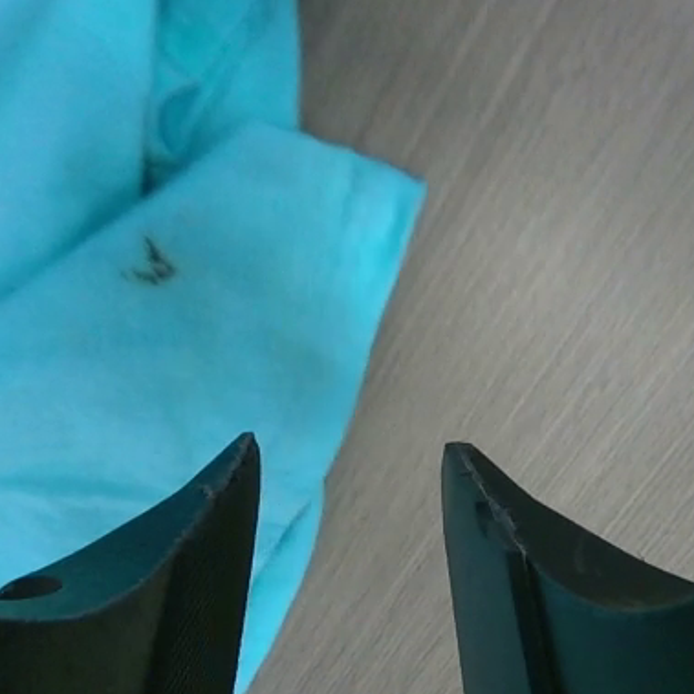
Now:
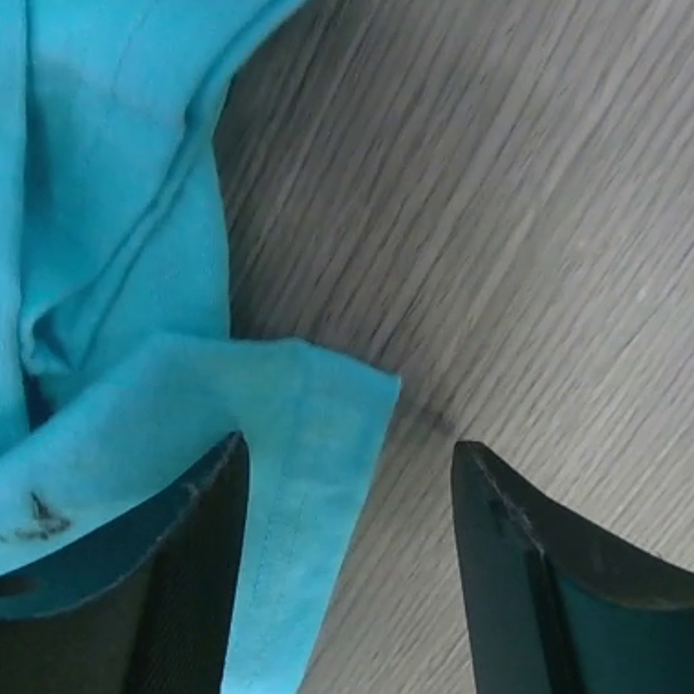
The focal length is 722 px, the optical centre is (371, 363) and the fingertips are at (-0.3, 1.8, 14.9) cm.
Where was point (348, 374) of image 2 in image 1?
[386, 179]
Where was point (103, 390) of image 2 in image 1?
[207, 163]
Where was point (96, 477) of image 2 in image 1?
[195, 232]
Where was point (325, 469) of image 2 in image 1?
[363, 258]
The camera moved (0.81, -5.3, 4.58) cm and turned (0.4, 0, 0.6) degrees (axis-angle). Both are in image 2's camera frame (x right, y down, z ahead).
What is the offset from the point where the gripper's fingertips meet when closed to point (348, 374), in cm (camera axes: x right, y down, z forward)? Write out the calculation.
In image 1: (386, 179)
Lens distortion: small
Corrected for the turn = (386, 179) rotated by (-0.4, 0, -0.6) degrees = (384, 184)
Parallax in y = 184 - 374 = -190 px
Pixels from centre = 184 - 363 = -179 px
Depth = (focal length * move down - pixels from centre * move ahead) / parallax = (722 * (-5.3) - (-179) * 4.58) / (-190) = (-3826.6 - (-819.82)) / (-190) = -3006.78 / (-190) = 15.8 cm
Right of the camera = (x - centre x) * depth / focal length = (348 - 371) * 15.8 / 722 = -0.5 cm
Down from the camera = (y - centre y) * depth / focal length = (374 - 363) * 15.8 / 722 = 0.2 cm
Offset = (right, down, depth) - fingertips = (-0.5, 0.2, 15.8) - (-0.3, 1.8, 14.9) = (-0.2, -1.6, 0.9) cm
If I closed now, would that point be between the fingertips? no
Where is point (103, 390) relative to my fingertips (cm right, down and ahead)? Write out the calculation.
In image 1: (207, 163)
Lens distortion: small
Corrected for the turn = (207, 163) rotated by (-0.4, 0, -0.6) degrees = (205, 170)
Parallax in y = 170 - 390 = -220 px
Pixels from centre = 170 - 363 = -193 px
Depth = (focal length * move down - pixels from centre * move ahead) / parallax = (722 * (-5.3) - (-193) * 4.58) / (-220) = (-3826.6 - (-883.94)) / (-220) = -2942.66 / (-220) = 13.4 cm
Right of the camera = (x - centre x) * depth / focal length = (103 - 371) * 13.4 / 722 = -5.0 cm
Down from the camera = (y - centre y) * depth / focal length = (390 - 363) * 13.4 / 722 = 0.5 cm
Offset = (right, down, depth) - fingertips = (-5.0, 0.5, 13.4) - (-0.3, 1.8, 14.9) = (-4.7, -1.3, -1.5) cm
If I closed now, would that point be between the fingertips? no
